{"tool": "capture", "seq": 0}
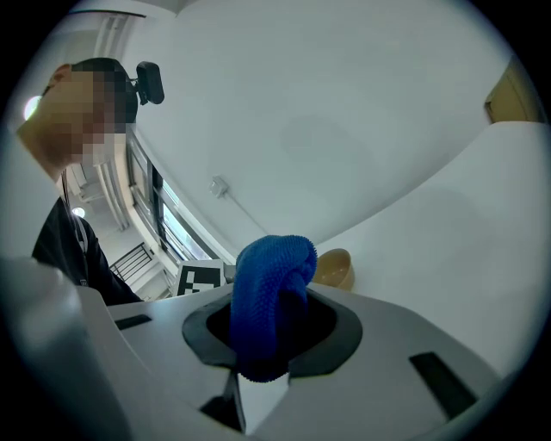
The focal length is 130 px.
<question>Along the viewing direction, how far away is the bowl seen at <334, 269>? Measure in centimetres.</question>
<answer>26.4</answer>
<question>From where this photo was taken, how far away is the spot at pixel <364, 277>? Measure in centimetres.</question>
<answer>20.5</answer>
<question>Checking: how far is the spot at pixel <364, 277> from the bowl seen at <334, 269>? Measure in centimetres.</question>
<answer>6.9</answer>
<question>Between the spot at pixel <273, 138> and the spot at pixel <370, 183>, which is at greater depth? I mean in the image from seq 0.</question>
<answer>spot at pixel <273, 138></answer>
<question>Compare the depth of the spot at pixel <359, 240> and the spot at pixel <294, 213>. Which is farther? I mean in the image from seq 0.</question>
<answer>spot at pixel <294, 213></answer>
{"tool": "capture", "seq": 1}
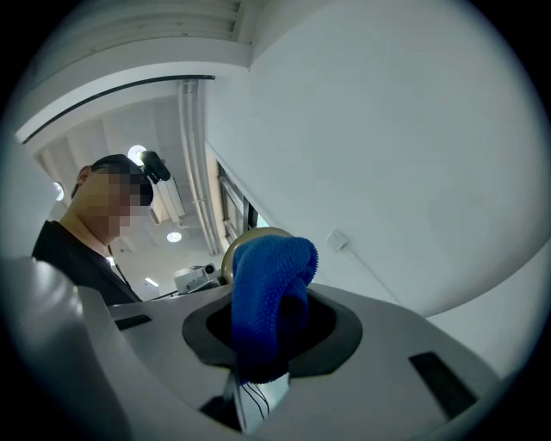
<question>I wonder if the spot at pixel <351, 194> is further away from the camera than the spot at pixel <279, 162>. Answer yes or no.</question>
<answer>No</answer>
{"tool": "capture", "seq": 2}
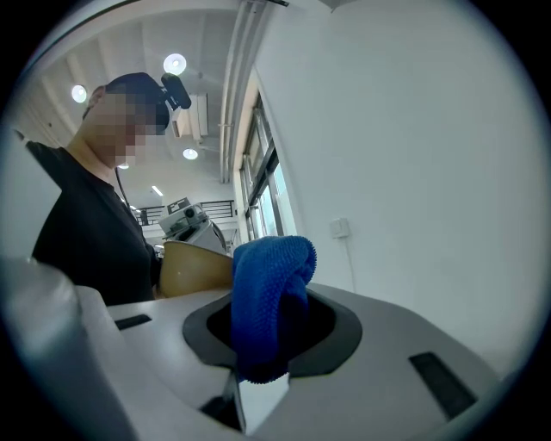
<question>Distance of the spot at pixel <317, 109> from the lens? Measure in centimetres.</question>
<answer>59.3</answer>
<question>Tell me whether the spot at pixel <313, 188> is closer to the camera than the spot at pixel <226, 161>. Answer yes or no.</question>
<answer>Yes</answer>
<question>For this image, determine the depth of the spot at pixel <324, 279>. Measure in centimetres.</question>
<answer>69.0</answer>
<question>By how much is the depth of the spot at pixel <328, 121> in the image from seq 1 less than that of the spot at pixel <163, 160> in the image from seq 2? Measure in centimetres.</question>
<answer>351.7</answer>
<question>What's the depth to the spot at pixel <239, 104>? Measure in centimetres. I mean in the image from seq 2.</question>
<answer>248.4</answer>
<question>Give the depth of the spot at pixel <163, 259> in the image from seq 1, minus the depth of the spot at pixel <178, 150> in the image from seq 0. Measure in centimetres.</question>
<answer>334.7</answer>
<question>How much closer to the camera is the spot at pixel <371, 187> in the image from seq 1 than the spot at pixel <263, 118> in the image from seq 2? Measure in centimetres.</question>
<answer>201.9</answer>
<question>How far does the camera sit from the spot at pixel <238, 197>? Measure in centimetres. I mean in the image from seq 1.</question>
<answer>256.1</answer>
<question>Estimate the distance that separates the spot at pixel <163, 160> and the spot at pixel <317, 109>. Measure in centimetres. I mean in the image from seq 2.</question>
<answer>600.1</answer>
